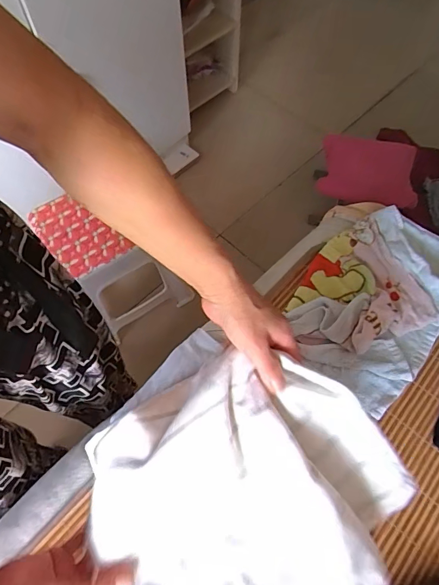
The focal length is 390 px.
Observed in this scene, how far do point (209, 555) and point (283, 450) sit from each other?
10.7 centimetres

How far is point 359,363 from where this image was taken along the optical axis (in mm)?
544

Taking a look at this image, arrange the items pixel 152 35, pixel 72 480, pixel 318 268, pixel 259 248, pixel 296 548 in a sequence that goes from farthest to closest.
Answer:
pixel 259 248
pixel 152 35
pixel 318 268
pixel 72 480
pixel 296 548

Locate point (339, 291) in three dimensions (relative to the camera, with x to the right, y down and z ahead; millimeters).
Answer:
(181, -1, 581)

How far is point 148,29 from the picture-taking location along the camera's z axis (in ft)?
3.519

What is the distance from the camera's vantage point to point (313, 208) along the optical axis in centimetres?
125.6

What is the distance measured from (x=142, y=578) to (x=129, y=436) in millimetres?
113

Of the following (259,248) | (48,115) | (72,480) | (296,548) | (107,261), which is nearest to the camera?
(48,115)

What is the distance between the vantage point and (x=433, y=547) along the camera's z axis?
17.68 inches

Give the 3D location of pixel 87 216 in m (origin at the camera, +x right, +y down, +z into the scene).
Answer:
(-0.302, -0.174, 0.888)

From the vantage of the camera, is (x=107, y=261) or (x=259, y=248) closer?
(x=107, y=261)

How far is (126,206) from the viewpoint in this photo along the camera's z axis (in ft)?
0.993

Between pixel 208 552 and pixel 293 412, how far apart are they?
0.452 feet

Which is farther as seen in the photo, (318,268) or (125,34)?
(125,34)

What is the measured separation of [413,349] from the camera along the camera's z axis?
553 millimetres

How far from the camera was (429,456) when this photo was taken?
1.625 feet

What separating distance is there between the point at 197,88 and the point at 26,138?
143.8cm

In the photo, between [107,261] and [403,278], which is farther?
[107,261]

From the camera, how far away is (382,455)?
0.356 metres

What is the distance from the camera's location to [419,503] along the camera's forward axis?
1.546 ft

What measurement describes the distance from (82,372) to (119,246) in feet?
1.236

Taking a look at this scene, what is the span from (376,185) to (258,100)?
65.6 centimetres

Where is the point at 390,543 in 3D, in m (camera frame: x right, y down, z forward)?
(0.197, 0.290, 0.447)
